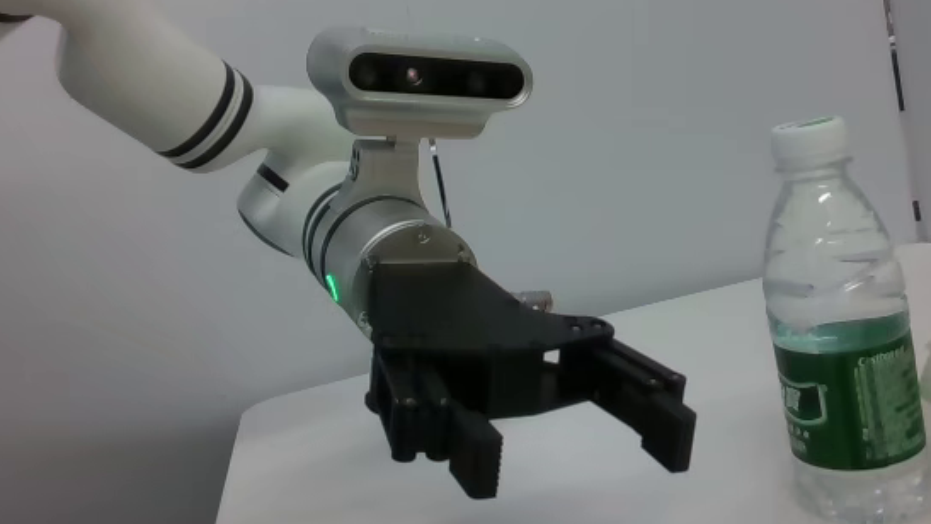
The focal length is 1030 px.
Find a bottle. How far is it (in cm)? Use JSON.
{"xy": [833, 278], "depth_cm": 44.0}
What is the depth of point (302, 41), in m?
0.830
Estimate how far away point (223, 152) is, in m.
0.527
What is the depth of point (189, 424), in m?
0.847
